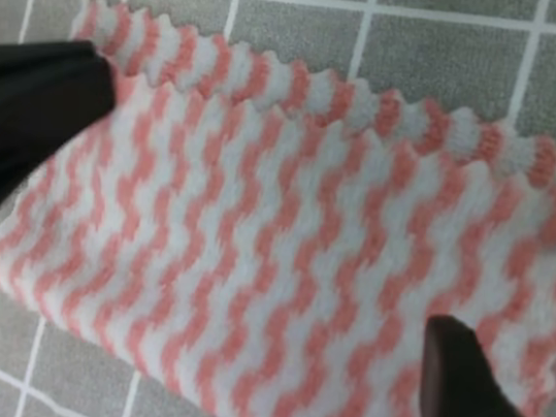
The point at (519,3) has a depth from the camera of 17.0 centimeters.
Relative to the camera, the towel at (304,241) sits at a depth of 18.9 centimeters.
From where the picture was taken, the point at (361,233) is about 18.1 centimeters away.
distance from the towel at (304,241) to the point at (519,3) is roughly 8.8 centimeters
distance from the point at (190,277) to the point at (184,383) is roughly 3.4 centimeters
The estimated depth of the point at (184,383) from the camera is 19.2 centimeters.
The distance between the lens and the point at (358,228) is 18.2 centimeters.
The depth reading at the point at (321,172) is 18.8 centimeters.
